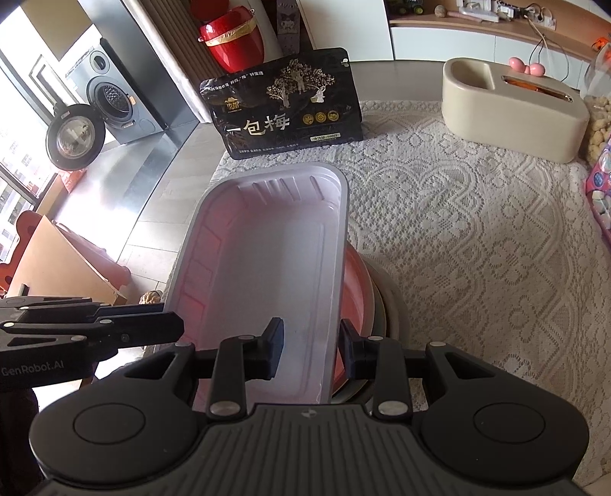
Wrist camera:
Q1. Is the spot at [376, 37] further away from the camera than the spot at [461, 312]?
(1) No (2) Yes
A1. (2) Yes

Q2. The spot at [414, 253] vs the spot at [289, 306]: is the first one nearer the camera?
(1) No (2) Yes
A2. (1) No

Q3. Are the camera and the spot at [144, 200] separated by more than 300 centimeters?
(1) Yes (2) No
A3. (2) No

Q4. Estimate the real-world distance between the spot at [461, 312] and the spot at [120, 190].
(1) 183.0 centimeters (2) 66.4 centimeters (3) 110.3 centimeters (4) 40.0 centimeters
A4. (1) 183.0 centimeters

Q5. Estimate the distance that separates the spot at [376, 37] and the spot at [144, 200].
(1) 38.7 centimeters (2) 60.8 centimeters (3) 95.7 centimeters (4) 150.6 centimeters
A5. (4) 150.6 centimeters

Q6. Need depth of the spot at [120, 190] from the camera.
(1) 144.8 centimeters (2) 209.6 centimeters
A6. (1) 144.8 centimeters

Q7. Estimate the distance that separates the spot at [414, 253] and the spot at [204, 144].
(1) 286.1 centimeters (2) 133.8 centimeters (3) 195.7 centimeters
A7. (2) 133.8 centimeters

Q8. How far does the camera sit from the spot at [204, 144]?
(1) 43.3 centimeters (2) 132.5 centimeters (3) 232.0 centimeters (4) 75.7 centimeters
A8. (2) 132.5 centimeters

